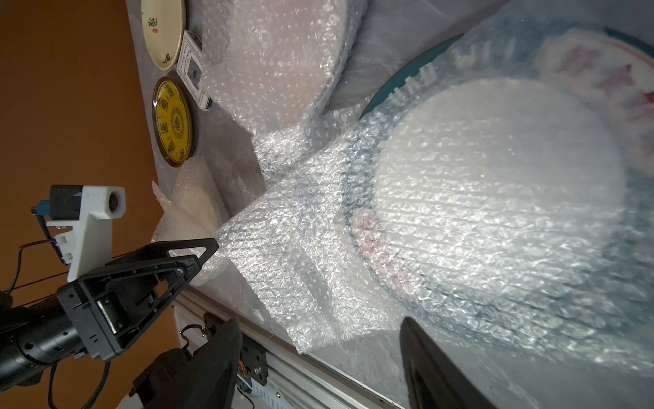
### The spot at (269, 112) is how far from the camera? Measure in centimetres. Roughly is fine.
The camera is 23 cm from the spot at (269, 112).

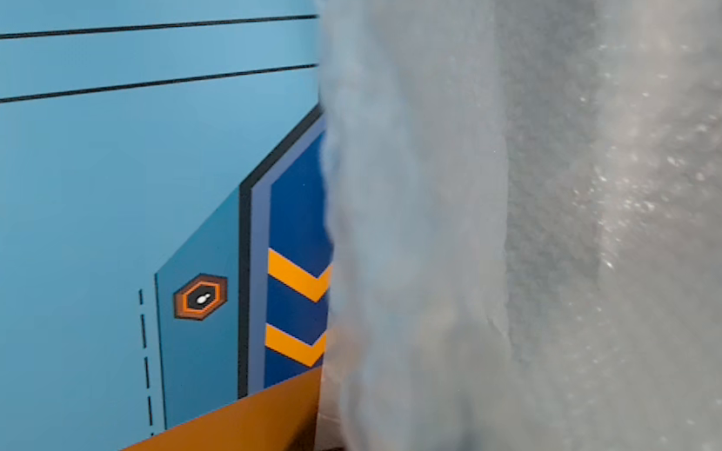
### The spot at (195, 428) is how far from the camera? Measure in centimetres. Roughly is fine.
The camera is 61 cm from the spot at (195, 428).

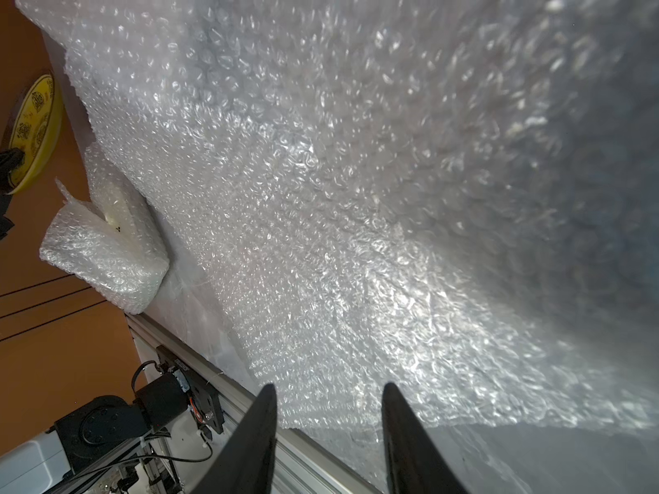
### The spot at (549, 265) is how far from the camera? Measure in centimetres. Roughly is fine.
The camera is 10 cm from the spot at (549, 265).

